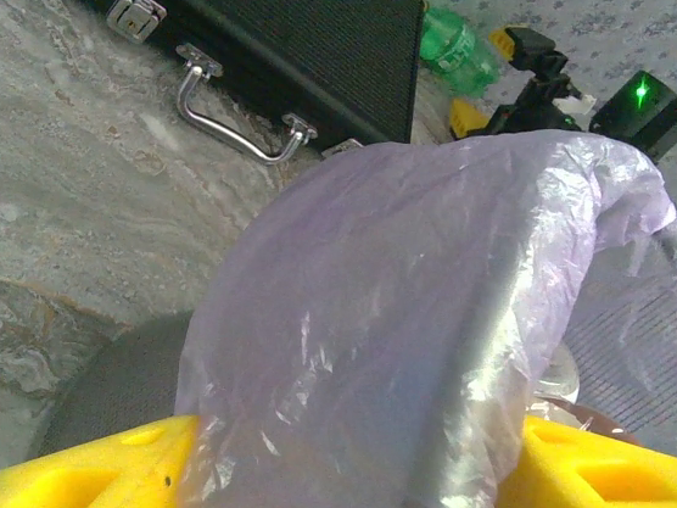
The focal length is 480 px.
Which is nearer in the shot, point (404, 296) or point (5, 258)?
point (404, 296)

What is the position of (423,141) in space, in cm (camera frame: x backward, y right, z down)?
(-57.7, 10.2, -13.5)

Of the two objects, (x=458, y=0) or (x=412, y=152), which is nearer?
(x=412, y=152)

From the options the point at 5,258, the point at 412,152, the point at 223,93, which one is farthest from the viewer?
the point at 223,93

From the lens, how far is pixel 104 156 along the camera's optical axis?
1.027ft

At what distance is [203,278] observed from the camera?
1.148 ft

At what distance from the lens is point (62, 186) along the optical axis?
11.53 inches

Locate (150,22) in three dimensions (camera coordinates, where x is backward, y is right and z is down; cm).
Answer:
(-31.0, -12.2, -15.0)

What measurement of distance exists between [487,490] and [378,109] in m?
0.390

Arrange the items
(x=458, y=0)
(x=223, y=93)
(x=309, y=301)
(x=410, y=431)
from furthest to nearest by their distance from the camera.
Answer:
(x=458, y=0) → (x=223, y=93) → (x=309, y=301) → (x=410, y=431)

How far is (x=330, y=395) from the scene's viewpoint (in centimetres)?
7.5

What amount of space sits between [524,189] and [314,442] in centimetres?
5.6

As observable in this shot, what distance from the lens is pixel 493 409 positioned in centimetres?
6.6

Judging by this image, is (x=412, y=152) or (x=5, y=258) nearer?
(x=412, y=152)

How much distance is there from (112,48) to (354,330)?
13.08 inches

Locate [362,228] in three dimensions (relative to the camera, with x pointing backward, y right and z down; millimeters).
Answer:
(-95, 5, -5)

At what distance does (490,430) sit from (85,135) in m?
0.320

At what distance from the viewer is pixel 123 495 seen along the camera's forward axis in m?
0.062

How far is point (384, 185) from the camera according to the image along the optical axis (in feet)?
0.344

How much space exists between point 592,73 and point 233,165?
1.843 feet

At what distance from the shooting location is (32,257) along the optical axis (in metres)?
0.275

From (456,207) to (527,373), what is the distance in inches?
1.31

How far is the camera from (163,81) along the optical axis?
1.151 feet
